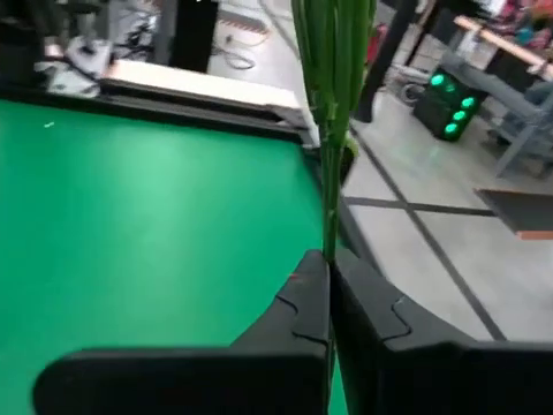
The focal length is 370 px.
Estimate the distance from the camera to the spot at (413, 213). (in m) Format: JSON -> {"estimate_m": 2.11}
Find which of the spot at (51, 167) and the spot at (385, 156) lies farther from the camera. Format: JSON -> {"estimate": "spot at (385, 156)"}
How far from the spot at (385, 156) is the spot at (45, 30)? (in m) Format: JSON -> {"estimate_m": 2.39}
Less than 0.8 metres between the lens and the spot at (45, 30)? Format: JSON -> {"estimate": true}
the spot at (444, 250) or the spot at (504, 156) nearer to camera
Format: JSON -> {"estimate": "spot at (444, 250)"}
